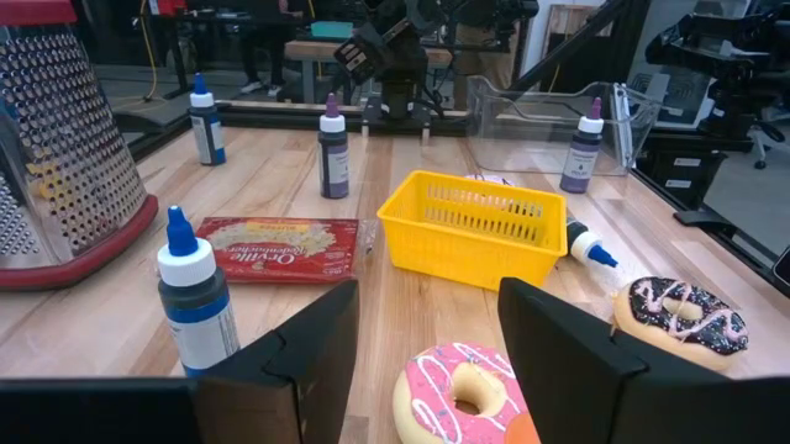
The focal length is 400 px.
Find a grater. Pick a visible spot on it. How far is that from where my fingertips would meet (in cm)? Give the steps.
Where the fingertips would meet: at (434, 295), depth ~ 11.0 cm
Grater: at (78, 207), depth ~ 32.0 cm
Forward = object depth - fingertip depth = 32.0 - 11.0 = 21.0 cm
Right of the fingertips ~ -26.8 cm
Down from the fingertips ~ -3.4 cm
Straight-line distance = sqrt(forward**2 + right**2 + down**2) = sqrt(21.0**2 + (-26.8)**2 + (-3.4)**2) = 34.2 cm
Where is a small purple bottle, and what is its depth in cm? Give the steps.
Location: (585, 146)
Opposite edges: (572, 191), (599, 97)
Apparent span = sqrt((599 - 572)**2 + (191 - 97)**2) = 98 px
True span ~ 12.1 cm
Distance from the camera = focal length * true span / apparent span = 400 * 12.1 / 98 = 49.4 cm
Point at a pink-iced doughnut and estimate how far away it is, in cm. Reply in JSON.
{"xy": [462, 371], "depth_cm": 23.7}
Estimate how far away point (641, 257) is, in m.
0.406
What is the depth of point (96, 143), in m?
0.338
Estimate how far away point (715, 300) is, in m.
0.302
